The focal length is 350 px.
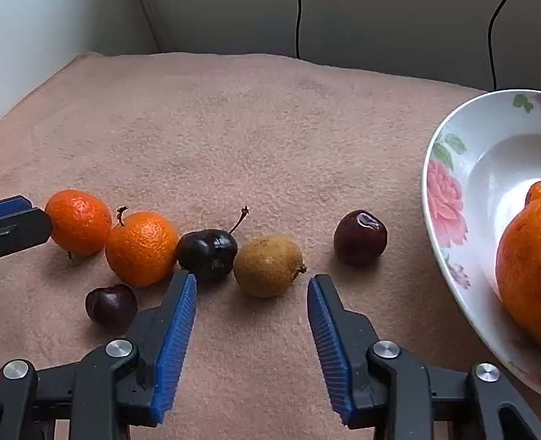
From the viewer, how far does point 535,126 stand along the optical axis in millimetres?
159

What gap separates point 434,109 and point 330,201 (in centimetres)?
10.7

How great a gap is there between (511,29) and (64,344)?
1.518 feet

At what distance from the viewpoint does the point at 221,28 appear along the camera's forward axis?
0.430 metres

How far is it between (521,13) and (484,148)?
242mm

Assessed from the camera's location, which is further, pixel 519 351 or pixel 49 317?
pixel 49 317

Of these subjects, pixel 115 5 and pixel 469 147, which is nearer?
pixel 469 147

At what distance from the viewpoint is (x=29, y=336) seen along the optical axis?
0.154 metres

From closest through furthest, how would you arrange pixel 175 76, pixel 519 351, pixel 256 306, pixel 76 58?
pixel 519 351, pixel 256 306, pixel 175 76, pixel 76 58

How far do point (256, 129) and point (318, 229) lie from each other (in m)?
0.091

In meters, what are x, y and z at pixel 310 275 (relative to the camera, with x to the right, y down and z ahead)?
(0.018, 0.025, 0.159)

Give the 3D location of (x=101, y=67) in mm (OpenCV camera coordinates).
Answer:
(-198, -177, 348)

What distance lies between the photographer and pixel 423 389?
67mm

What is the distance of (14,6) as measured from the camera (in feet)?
0.894

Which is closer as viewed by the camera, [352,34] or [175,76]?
[175,76]

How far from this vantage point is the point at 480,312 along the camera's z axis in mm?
105

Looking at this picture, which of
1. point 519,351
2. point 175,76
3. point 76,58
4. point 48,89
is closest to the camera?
point 519,351

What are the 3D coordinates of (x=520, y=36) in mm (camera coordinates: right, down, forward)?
(273, -187, 265)

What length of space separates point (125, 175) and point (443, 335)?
21.0 cm

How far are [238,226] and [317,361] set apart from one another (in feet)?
0.262

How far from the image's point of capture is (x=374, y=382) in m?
0.074

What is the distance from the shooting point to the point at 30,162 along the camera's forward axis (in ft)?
0.850

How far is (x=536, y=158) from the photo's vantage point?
159mm
